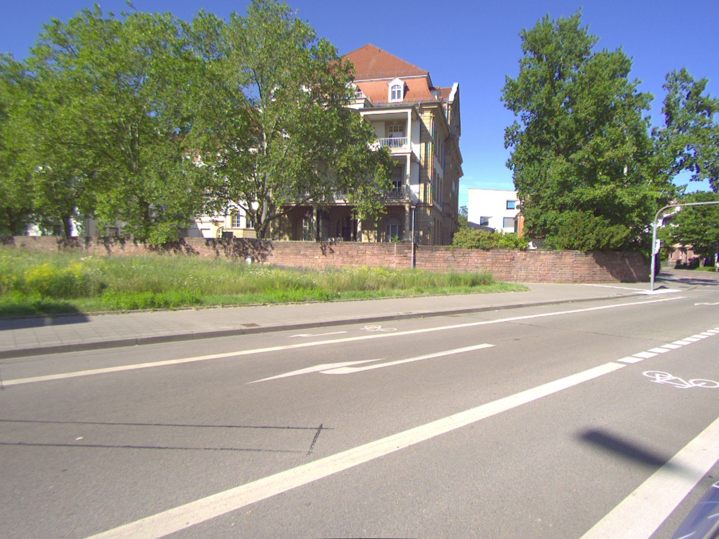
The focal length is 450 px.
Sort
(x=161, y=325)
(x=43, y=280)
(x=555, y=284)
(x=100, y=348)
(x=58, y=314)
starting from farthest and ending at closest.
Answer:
(x=555, y=284) > (x=43, y=280) > (x=58, y=314) > (x=161, y=325) > (x=100, y=348)

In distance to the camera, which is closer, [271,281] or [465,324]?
[465,324]

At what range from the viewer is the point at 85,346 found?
7603mm

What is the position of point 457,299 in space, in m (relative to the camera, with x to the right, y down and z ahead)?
(3.56, 1.05, 16.18)

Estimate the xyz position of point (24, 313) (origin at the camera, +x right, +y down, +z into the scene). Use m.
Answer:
(-7.03, 0.88, 9.51)

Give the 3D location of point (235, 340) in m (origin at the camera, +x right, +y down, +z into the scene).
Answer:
(-2.34, 1.29, 8.53)

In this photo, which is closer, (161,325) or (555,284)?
(161,325)

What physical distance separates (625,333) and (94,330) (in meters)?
11.0

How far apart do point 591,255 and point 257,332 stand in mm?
29496

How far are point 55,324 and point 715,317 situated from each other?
17148mm

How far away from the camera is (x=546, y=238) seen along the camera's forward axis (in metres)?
54.6

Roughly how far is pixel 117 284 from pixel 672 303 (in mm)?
19601

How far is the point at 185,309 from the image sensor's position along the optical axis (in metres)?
11.4

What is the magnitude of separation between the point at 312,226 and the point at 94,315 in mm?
33149

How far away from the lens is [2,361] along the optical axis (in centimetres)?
669

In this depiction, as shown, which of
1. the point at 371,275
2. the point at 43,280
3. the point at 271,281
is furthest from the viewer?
the point at 371,275

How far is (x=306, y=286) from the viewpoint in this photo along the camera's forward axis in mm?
15881

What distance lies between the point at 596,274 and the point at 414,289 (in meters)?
21.2

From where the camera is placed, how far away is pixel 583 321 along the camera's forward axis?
11.9 meters

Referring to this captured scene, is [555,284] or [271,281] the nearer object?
[271,281]

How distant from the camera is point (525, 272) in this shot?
3039cm

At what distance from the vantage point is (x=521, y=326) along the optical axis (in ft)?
35.5

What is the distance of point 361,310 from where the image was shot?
41.0ft
